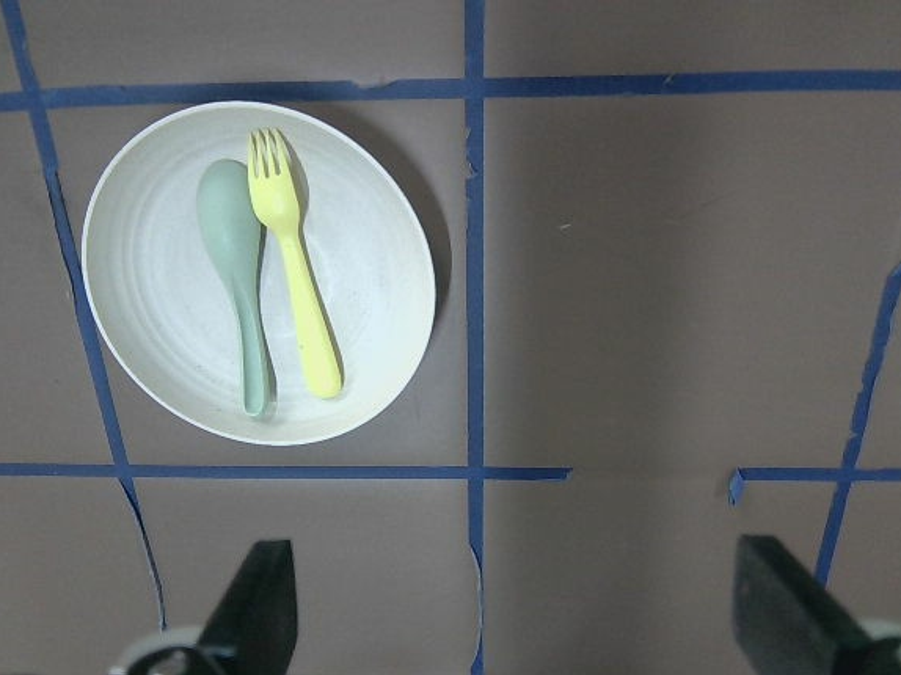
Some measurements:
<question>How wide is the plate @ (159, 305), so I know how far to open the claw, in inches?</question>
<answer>7.8in</answer>
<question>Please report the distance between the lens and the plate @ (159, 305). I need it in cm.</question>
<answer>43.8cm</answer>
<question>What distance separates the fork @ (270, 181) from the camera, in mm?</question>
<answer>395mm</answer>
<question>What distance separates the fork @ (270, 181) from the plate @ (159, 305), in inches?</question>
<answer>4.3in</answer>
